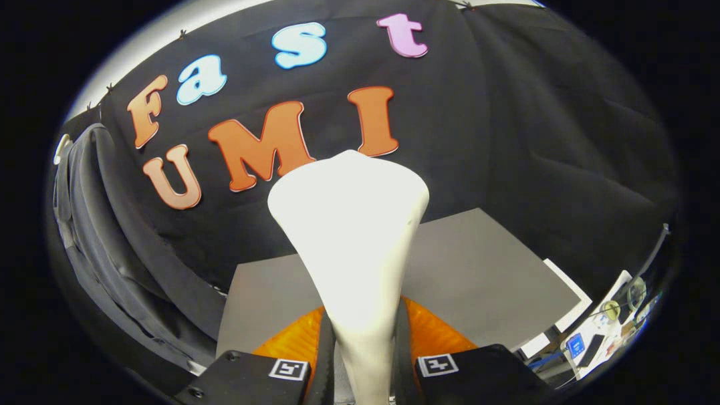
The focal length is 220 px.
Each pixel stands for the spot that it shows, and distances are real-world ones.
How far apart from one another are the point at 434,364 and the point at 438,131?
3.269ft

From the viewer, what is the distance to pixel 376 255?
4.45 inches

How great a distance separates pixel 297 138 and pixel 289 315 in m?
0.702

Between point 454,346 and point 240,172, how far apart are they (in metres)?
0.915

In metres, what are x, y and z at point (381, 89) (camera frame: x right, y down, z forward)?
(0.081, -0.511, 0.749)

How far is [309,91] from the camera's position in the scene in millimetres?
696

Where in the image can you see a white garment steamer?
(349, 234)

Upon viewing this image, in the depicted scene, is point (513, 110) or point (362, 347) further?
point (513, 110)

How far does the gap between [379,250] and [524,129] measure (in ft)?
3.265

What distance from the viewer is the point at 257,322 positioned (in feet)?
0.886

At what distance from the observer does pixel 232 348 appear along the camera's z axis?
0.216 metres

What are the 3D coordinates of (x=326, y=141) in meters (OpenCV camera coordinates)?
(-0.130, -0.274, 0.817)

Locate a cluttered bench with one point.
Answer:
(598, 342)

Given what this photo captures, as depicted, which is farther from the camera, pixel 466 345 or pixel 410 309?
pixel 410 309

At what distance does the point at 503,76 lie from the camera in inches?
25.96

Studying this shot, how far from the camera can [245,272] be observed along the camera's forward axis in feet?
1.289

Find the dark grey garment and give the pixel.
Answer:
(90, 234)

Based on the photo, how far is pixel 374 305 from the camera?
0.349 feet

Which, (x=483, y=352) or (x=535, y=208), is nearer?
(x=483, y=352)

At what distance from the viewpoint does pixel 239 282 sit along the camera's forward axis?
0.364 m
